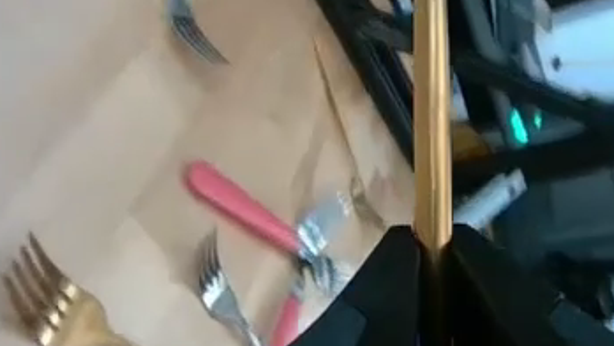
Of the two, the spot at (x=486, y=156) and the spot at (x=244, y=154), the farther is the spot at (x=486, y=156).
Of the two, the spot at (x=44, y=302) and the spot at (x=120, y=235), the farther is the spot at (x=120, y=235).
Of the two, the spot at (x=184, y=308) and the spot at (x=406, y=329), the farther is the spot at (x=184, y=308).
